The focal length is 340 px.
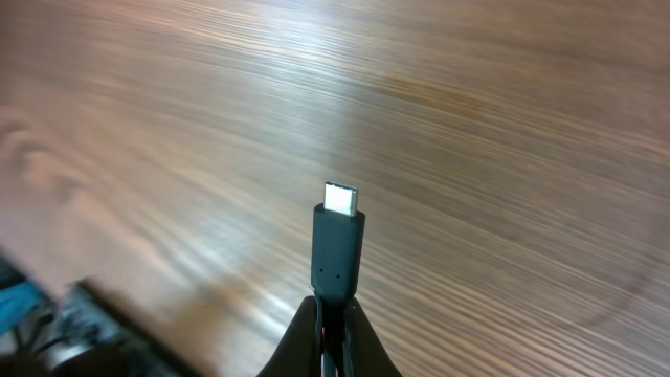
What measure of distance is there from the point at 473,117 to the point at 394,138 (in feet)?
0.207

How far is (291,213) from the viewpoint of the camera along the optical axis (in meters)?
0.326

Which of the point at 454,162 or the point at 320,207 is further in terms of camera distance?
the point at 454,162

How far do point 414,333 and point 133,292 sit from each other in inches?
13.83

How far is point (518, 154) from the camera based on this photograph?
0.246 metres

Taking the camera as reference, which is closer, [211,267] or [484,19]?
[484,19]

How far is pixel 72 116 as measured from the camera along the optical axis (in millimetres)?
469

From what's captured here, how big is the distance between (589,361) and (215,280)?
0.335 meters

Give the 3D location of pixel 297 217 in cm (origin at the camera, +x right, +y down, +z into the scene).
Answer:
(-3.2, 2.8, 32.4)

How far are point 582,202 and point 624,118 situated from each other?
60 millimetres

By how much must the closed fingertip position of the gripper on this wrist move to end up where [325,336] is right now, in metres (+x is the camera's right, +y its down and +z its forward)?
(-0.002, 0.005, -0.004)

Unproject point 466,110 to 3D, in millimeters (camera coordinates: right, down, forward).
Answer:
(103, -59, 260)

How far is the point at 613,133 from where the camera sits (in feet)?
0.732

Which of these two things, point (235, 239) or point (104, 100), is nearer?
point (235, 239)

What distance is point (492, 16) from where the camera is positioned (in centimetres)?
25.1

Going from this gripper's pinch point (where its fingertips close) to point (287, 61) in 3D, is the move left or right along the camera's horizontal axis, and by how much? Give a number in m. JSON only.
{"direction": "left", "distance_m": 0.042}

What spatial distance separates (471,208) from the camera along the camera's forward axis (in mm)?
260

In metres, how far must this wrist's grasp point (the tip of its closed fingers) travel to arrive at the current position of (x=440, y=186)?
0.198

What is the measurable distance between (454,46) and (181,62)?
11.53 inches

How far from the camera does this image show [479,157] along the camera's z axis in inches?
10.12

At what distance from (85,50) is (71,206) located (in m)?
0.216

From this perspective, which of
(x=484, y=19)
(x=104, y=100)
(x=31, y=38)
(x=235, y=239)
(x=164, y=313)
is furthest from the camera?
(x=31, y=38)

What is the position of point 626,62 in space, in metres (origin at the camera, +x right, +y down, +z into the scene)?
(0.193, -0.082, 0.220)

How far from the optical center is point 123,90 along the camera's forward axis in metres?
0.425

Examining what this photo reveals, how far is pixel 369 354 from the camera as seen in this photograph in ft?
0.202

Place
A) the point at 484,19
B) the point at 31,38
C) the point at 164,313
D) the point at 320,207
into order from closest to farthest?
1. the point at 320,207
2. the point at 484,19
3. the point at 164,313
4. the point at 31,38

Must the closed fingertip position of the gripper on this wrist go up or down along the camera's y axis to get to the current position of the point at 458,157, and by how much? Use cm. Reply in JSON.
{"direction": "up", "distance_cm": 5.8}
